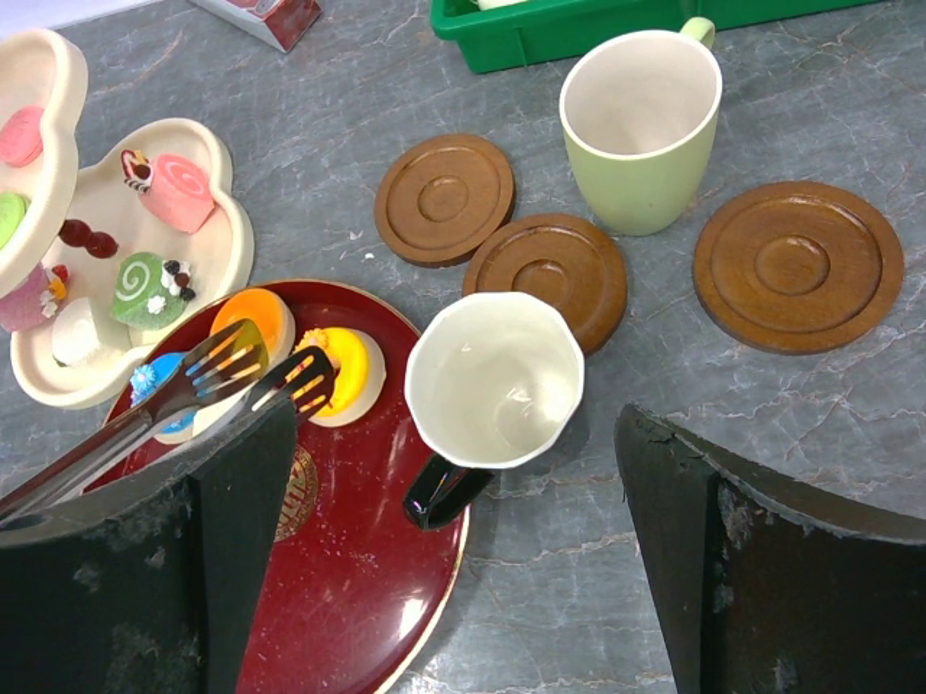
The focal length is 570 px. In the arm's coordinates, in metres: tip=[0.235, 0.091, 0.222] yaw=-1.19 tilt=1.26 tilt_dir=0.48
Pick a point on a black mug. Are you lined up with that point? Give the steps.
Black mug: pixel (492, 379)
Going straight down, the gripper lands at: (564, 496)
Gap right in the picture ~ -0.028 m
Gap up in the picture ~ 0.061 m
Picture right, in the arm's axes = (cos(yaw), sin(yaw)) = (cos(-1.19), sin(-1.19)) = (0.372, -0.928)
Picture up, in the arm's axes = (-sin(yaw), cos(yaw)) = (0.928, 0.372)
Move = gap right * picture right + gap up * picture up = -0.028 * (0.372, -0.928) + 0.061 * (0.928, 0.372) = (0.046, 0.049) m
Goal = tip + move = (0.235, 0.091) + (0.046, 0.049) = (0.281, 0.140) m
Distance to move = sqrt(0.046**2 + 0.049**2) = 0.067 m
Lined up (within 0.02 m)? 0.067 >= 0.02, so no
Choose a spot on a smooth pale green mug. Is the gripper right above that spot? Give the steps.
Smooth pale green mug: pixel (637, 117)
Going straight down, the gripper lands at: (564, 496)
Gap right in the picture ~ 0.069 m
Gap up in the picture ~ 0.221 m
Picture right, in the arm's axes = (cos(yaw), sin(yaw)) = (cos(-1.19), sin(-1.19)) = (0.372, -0.928)
Picture up, in the arm's axes = (-sin(yaw), cos(yaw)) = (0.928, 0.372)
Move = gap right * picture right + gap up * picture up = 0.069 * (0.372, -0.928) + 0.221 * (0.928, 0.372) = (0.231, 0.018) m
Goal = tip + move = (0.235, 0.091) + (0.231, 0.018) = (0.466, 0.109) m
Distance to move = sqrt(0.231**2 + 0.018**2) = 0.232 m
Lined up (within 0.02 m)? 0.232 >= 0.02, so no
